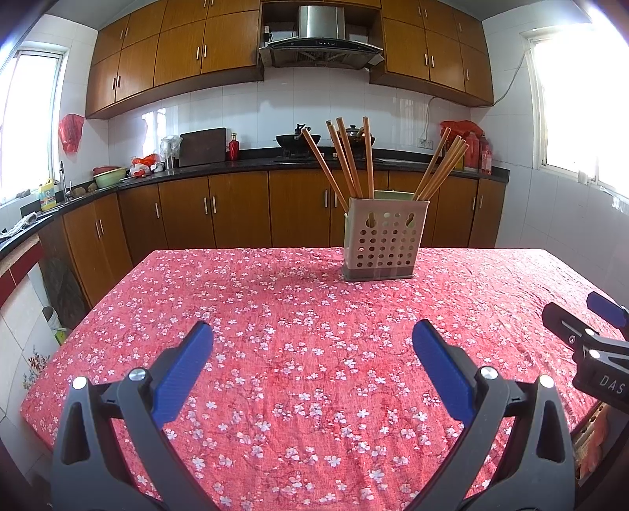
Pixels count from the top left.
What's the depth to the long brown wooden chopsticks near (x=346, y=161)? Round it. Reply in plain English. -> It's about 12 in away.
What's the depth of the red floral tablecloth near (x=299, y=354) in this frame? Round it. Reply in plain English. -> Somewhere near 10 in.
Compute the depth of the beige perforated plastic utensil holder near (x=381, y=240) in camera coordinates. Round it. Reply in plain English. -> It's roughly 15 in from the lens.
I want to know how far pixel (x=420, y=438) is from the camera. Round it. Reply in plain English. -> The camera is 6 in from pixel (x=420, y=438).
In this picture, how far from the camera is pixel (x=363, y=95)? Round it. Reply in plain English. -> Depth: 67 in.
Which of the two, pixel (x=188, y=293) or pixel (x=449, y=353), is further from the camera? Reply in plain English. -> My answer is pixel (x=188, y=293).
